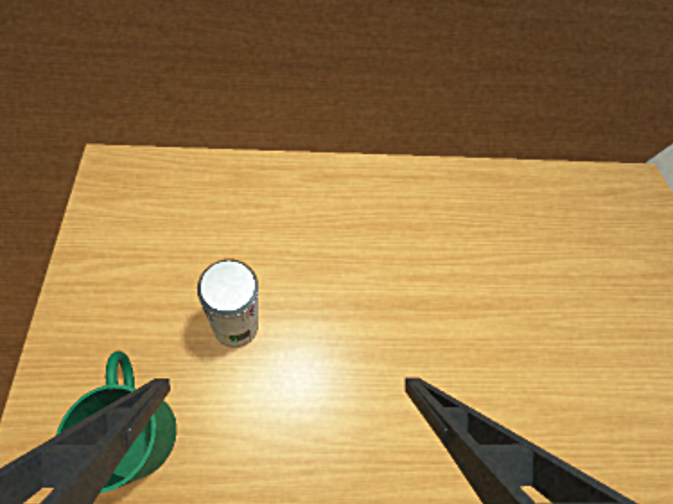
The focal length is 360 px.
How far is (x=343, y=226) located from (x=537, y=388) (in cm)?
29.8

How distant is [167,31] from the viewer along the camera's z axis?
5.454ft

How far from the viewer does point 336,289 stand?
465mm

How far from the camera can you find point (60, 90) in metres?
1.39

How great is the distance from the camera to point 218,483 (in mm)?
348

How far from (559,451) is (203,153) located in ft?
1.88

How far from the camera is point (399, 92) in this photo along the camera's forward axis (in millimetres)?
1744

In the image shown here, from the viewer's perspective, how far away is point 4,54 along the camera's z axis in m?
1.41

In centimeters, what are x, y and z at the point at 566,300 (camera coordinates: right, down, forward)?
(29.4, 6.3, 52.5)

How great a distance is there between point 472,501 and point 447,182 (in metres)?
0.41

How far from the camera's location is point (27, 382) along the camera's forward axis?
345 mm

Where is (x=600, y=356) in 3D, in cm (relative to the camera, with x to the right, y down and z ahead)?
(31.6, 12.6, 49.7)

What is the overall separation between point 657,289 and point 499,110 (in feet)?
4.82

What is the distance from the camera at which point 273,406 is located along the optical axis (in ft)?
1.28
